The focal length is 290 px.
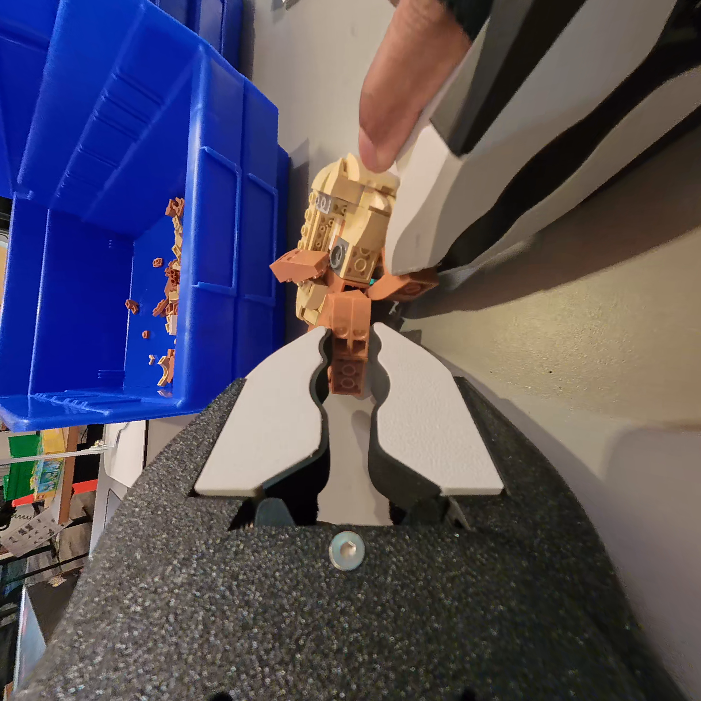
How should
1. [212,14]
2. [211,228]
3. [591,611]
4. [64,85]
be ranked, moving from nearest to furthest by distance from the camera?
[591,611], [211,228], [64,85], [212,14]

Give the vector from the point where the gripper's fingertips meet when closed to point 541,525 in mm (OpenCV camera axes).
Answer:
(38, 43, -87)

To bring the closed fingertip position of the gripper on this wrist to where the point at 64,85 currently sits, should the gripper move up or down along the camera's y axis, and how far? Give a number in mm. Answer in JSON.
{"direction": "up", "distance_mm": 159}

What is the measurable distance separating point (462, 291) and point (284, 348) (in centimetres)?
8.9

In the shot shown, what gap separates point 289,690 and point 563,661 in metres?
0.036

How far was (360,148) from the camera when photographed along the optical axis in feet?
0.323

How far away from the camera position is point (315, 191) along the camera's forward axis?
0.459 ft

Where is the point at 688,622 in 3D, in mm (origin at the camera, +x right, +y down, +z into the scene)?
(103, 83, 90)

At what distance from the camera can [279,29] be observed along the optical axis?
25.9cm

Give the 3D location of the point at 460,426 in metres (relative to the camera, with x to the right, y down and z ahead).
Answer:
(0.029, 0.020, 0.078)

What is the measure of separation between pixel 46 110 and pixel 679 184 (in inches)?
14.06

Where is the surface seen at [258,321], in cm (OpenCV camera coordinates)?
(-5.6, -1.8, 17.9)

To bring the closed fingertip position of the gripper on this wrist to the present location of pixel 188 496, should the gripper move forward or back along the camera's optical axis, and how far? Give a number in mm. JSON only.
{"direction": "back", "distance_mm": 82}

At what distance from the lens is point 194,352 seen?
0.148m

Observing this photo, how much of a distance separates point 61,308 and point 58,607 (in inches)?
13.62

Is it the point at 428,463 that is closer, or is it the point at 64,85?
the point at 428,463

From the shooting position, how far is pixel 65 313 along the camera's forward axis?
1.044 ft

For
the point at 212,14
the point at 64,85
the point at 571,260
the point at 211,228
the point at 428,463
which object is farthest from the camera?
the point at 212,14

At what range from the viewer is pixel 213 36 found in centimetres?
25.7

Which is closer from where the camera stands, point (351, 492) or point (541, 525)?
point (541, 525)

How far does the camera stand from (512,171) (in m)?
0.077

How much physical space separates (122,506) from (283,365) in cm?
5.4

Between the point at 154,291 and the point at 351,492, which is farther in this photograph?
the point at 154,291

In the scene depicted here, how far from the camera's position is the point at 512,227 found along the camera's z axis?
0.335 ft

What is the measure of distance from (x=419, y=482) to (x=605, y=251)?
0.370 ft

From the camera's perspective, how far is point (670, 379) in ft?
0.317

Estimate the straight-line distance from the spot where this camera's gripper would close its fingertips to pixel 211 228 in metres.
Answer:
0.095
